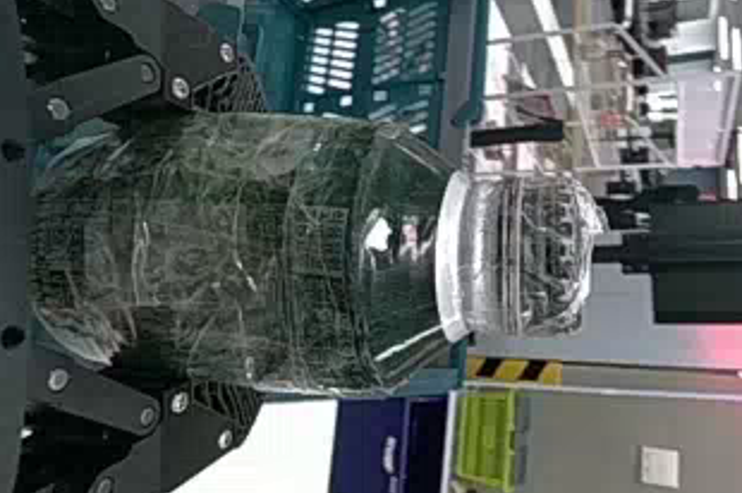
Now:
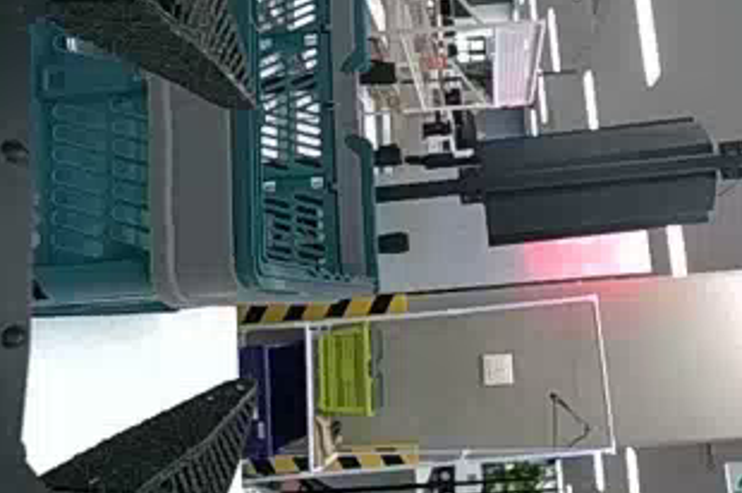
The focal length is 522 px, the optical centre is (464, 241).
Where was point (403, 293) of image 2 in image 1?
[559, 361]
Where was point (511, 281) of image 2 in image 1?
[685, 364]
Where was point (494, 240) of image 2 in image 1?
[659, 318]
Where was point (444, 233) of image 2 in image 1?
[608, 301]
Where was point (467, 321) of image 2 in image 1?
[627, 404]
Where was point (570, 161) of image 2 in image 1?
out of view
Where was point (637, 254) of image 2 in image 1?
out of view
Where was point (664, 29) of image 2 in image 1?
out of view
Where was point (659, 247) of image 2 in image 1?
out of view
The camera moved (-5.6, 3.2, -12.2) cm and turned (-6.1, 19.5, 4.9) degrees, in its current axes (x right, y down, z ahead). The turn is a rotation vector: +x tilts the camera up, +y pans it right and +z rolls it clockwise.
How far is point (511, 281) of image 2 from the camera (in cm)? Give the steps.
Same point in image 1: (685, 364)
Lens distortion: small
With the camera's turn undone = (685, 364) rotated by (6.1, -19.5, -4.9) degrees = (500, 289)
Disparity in x = 500 − 511 = -11 px
Pixels from centre = 500 − 464 = 36 px
Depth = (focal length × move right − pixels from centre × move ahead) / disparity = (522 × (-5.6) − 36 × (-12.2)) / (-11) = (-2923.2 − (-439.2)) / (-11) = -2484 / (-11) = 225.8 cm
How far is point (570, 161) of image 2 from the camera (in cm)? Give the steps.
Same point in image 1: out of view, so can't triangulate
Depth by eye ≈ 154.4 cm
